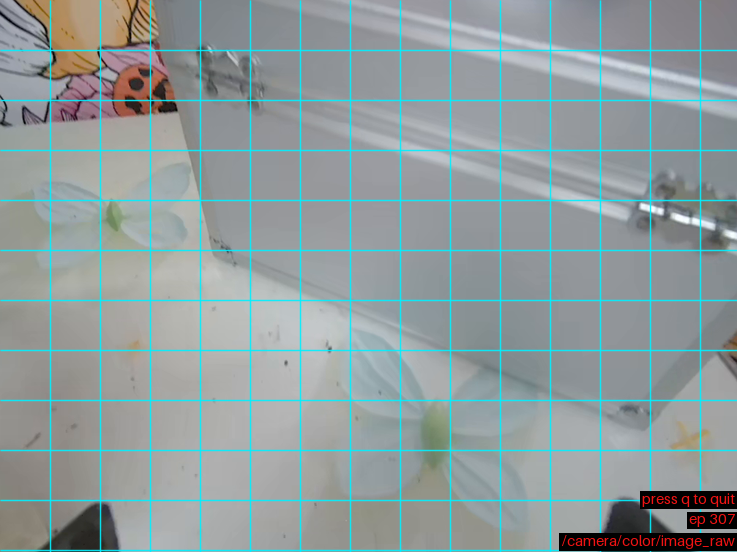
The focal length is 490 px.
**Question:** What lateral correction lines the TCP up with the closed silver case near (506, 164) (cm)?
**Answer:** right by 5.1

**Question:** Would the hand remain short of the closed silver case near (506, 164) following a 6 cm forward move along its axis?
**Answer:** yes

